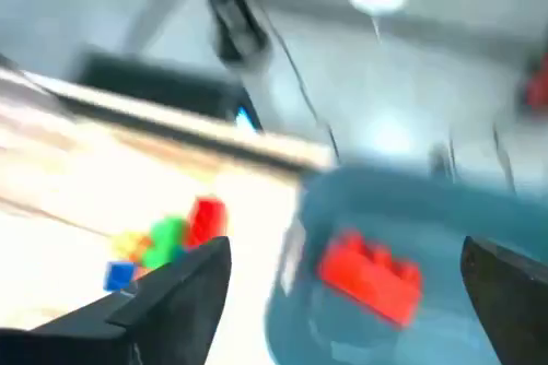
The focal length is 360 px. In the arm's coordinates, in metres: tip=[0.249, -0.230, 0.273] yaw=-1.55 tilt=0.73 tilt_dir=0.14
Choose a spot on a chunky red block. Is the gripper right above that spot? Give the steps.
Chunky red block: at (376, 279)
Spot straight below the gripper: (359, 304)
Error right in the picture ≈ 0.016 m
Error up in the picture ≈ 0.023 m
Picture right, in the arm's axes = (cos(yaw), sin(yaw)) = (cos(-1.55), sin(-1.55)) = (0.021, -1.000)
Picture up, in the arm's axes = (-sin(yaw), cos(yaw)) = (1.000, 0.021)
Move = error right × picture right + error up × picture up = 0.016 × (0.021, -1.000) + 0.023 × (1.000, 0.021) = (0.023, -0.016) m
Goal = tip + move = (0.249, -0.230) + (0.023, -0.016) = (0.272, -0.246) m
Length of the move = √(0.023² + (-0.016)²) = 0.028 m
Lined up (within 0.02 m)? 0.028 ≥ 0.02, so no
